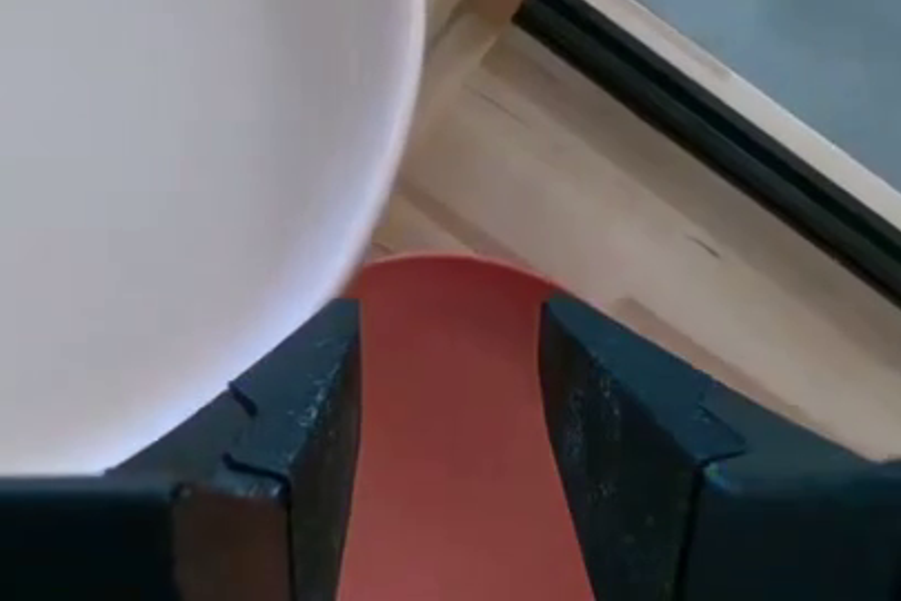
Quick one: fingertip distance to the terracotta plate at pixel (x=443, y=383), in inches? Digits only. Answer: 7.9
